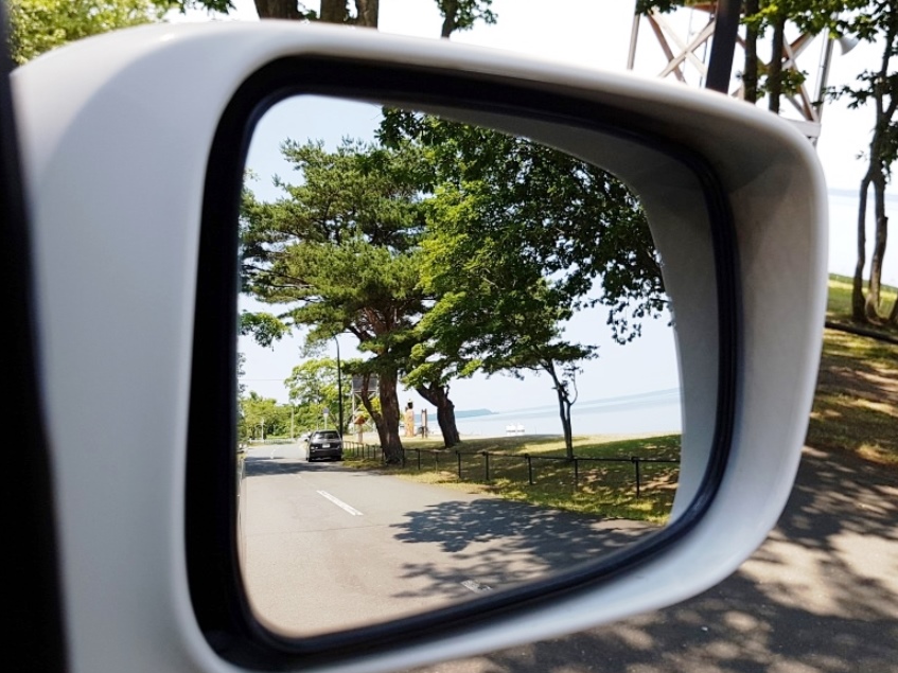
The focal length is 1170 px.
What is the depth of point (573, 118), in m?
0.415
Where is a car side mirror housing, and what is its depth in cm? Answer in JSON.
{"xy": [176, 334], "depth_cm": 29.8}
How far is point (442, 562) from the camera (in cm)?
38.2
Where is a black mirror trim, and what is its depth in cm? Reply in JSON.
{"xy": [219, 360], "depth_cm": 31.6}
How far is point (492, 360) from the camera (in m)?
0.422
